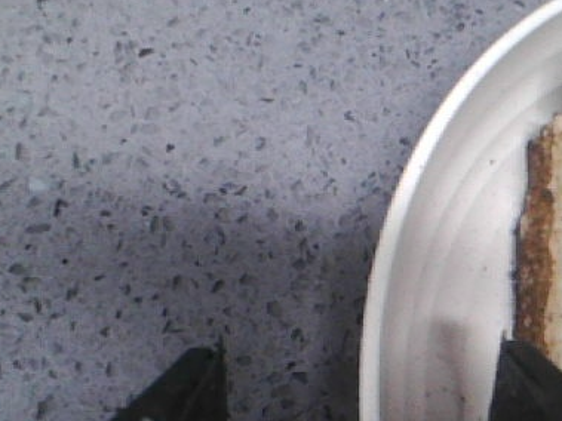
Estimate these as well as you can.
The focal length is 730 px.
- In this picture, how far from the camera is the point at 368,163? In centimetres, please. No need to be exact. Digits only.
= 16
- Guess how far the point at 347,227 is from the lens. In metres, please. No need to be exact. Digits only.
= 0.15
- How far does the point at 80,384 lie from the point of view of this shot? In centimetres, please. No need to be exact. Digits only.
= 14
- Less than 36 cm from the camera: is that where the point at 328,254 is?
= yes
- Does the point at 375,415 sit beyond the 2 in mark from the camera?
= yes
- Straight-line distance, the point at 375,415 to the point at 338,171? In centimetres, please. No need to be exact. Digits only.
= 6
